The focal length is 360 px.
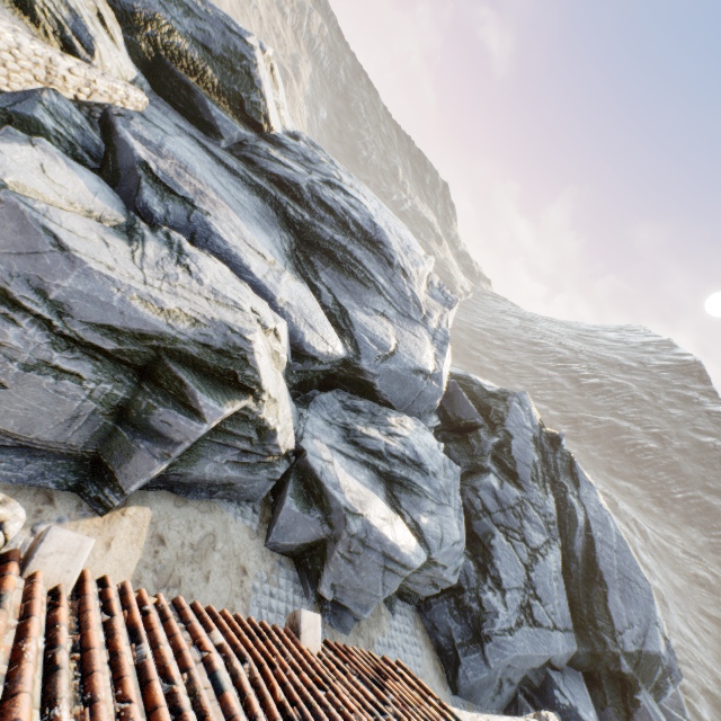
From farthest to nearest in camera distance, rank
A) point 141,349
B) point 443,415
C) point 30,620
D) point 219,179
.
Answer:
1. point 443,415
2. point 219,179
3. point 141,349
4. point 30,620

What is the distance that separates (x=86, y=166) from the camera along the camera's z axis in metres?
9.91

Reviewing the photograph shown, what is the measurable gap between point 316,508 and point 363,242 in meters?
11.1

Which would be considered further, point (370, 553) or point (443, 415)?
point (443, 415)

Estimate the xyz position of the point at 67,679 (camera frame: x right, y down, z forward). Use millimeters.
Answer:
(-1649, 1794, 2025)

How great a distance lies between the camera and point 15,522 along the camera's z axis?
2.95 metres

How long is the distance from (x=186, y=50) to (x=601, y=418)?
86886 millimetres

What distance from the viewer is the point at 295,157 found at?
17000mm

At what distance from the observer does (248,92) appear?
50.4 ft

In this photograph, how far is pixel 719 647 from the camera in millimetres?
39688

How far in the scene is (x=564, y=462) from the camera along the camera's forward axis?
17922 mm

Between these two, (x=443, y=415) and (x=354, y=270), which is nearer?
(x=354, y=270)

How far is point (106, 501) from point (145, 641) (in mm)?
4566

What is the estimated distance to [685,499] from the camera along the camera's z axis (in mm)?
64188

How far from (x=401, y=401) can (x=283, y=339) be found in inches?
240

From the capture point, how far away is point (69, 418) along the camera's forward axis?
5.57 metres

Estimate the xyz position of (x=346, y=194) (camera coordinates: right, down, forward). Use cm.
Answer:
(-64, -758, 1644)

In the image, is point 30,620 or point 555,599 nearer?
point 30,620

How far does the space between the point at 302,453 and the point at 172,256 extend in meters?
5.69

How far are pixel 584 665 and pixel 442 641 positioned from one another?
6335 millimetres

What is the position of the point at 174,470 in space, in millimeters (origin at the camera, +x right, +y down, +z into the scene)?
(-3717, 2190, 7188)

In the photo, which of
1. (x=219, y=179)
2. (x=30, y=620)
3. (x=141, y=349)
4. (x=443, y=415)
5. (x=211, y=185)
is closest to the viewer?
(x=30, y=620)

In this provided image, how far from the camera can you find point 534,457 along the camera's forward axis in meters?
16.8
